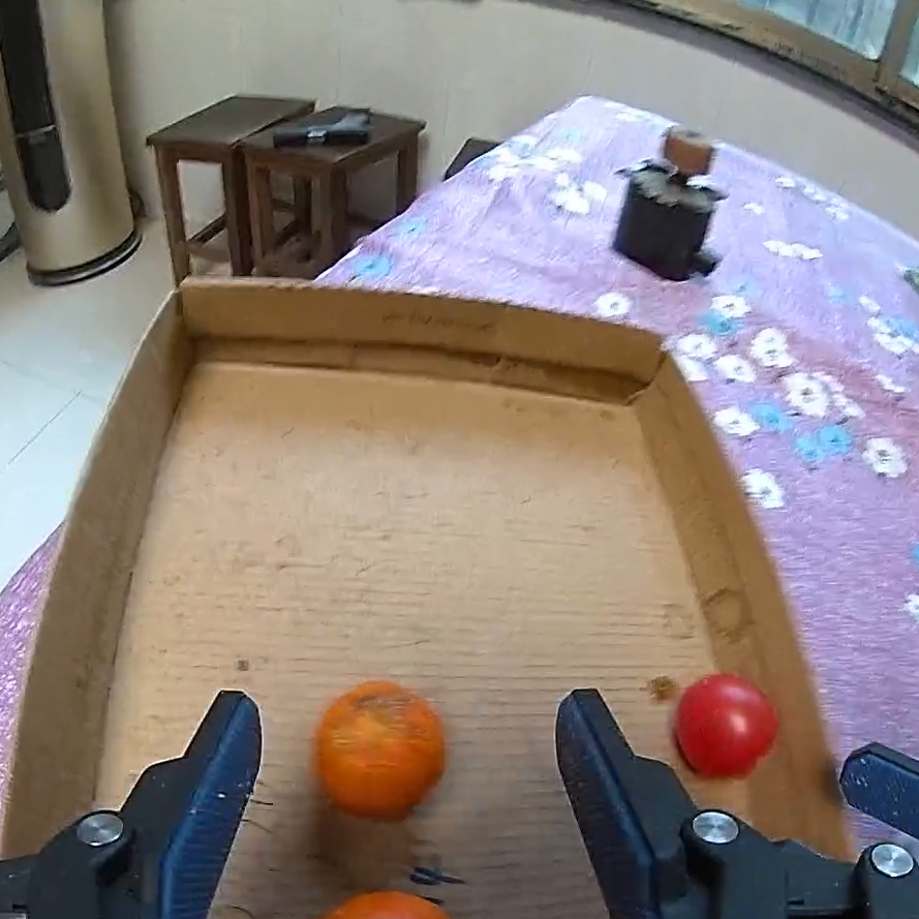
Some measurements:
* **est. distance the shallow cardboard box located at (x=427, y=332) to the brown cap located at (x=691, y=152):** 22.2 cm
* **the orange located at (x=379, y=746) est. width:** 3.1 cm
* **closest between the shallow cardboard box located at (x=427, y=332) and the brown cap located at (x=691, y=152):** The shallow cardboard box
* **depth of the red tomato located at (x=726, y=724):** 16.1 cm
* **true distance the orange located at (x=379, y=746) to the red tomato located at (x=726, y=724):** 10.0 cm
